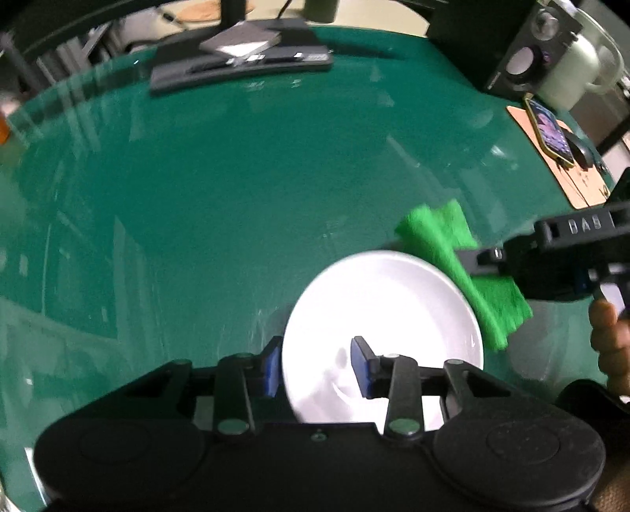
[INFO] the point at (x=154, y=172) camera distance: 22.6 cm
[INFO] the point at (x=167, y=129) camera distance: 24.6 cm
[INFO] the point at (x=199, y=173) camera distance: 23.2 cm
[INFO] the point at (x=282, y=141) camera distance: 25.7 cm
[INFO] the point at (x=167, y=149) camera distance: 23.7 cm
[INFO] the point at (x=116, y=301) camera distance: 18.3 cm
